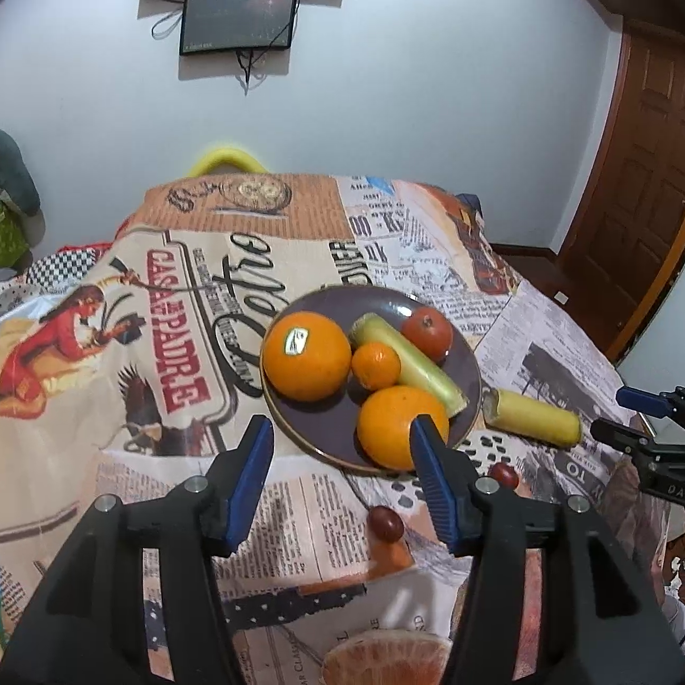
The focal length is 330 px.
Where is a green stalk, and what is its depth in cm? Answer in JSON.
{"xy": [409, 364], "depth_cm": 24.6}
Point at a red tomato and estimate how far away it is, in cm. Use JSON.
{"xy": [427, 332], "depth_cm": 26.7}
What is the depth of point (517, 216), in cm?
165.6
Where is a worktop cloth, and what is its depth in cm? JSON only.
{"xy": [79, 380], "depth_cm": 20.6}
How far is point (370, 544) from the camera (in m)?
0.179
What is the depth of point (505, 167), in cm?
139.5
